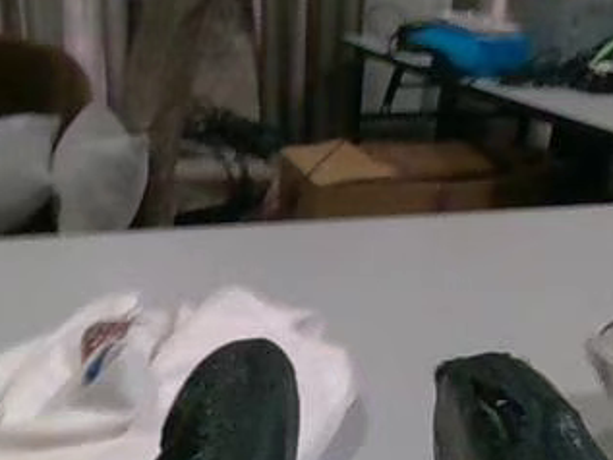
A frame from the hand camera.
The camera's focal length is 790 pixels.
From where the picture was taken, point x=287, y=441 is about 8cm away.
From the viewpoint of this photo, point x=130, y=402 is 35cm away.
Point x=509, y=430 is at a depth of 7cm.
Point x=569, y=459 is at a depth of 7cm.
The range from the camera to point x=24, y=416 is 39cm.
Given point x=329, y=424 and point x=453, y=377, the farther one from the lens is point x=329, y=424.
